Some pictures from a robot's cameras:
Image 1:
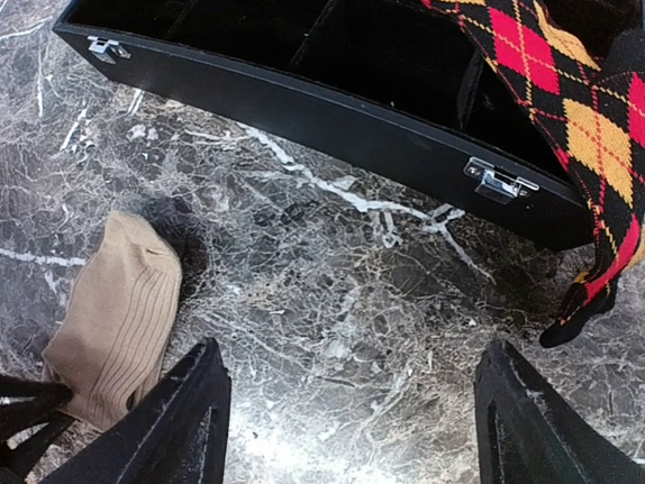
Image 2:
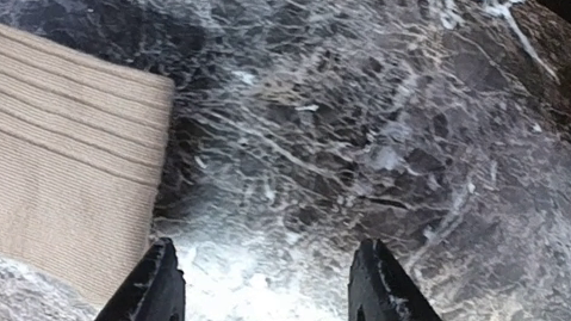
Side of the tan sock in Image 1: left.
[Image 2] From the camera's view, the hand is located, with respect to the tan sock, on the right.
